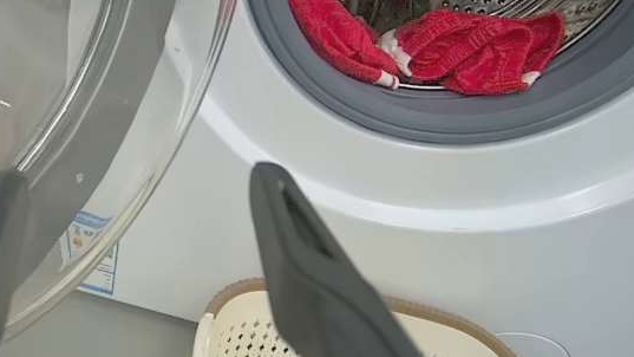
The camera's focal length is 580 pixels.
> Say the depth of the surface at <448, 194>.
A: 105.8 cm
B: 52.3 cm
C: 433.2 cm
D: 214.1 cm
B
> Say the depth of the clothes at <464, 46>.
A: 29.5 cm
B: 16.8 cm
C: 51.8 cm
C
> Say the depth of the surface at <181, 331>.
A: 157.1 cm
B: 249.3 cm
C: 99.0 cm
D: 62.4 cm
D
